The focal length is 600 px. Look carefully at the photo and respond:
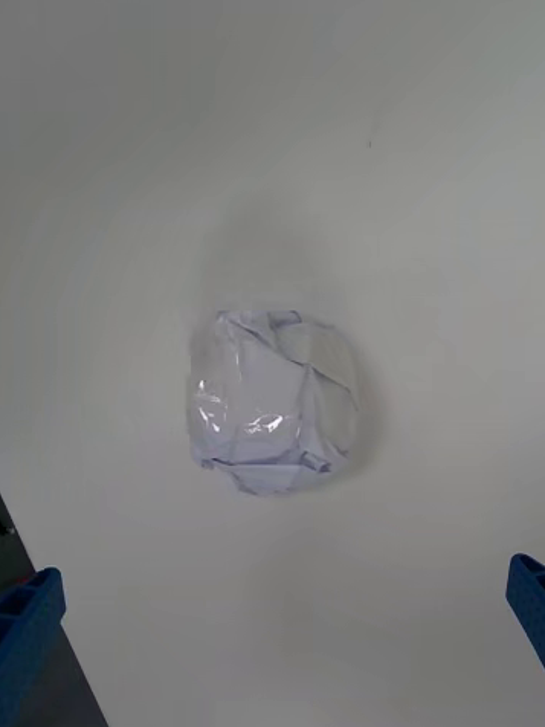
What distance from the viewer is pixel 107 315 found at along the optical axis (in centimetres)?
28.8

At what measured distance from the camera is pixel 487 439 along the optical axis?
10.91 inches

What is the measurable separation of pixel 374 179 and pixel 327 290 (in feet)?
0.192

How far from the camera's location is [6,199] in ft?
0.972

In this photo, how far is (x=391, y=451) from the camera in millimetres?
277

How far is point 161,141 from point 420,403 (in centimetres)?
17.7

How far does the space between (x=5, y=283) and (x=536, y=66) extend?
0.908 ft

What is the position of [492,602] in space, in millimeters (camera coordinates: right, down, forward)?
(102, 111, 268)

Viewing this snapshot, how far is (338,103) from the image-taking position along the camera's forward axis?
29.8 cm

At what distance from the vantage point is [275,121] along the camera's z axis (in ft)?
0.976

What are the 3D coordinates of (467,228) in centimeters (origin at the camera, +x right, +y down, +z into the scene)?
(9.3, -6.4, 28.9)

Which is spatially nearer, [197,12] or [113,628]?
[113,628]

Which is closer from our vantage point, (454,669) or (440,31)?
(454,669)

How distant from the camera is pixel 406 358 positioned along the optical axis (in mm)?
282

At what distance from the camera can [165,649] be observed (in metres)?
0.270

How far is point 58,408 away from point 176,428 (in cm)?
5.7

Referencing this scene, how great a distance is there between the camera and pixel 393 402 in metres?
0.280

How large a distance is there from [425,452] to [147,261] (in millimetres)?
159

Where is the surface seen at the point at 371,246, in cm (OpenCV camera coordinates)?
(4.7, -5.5, 28.9)

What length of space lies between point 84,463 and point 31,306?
79 mm

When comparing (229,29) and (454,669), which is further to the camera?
(229,29)
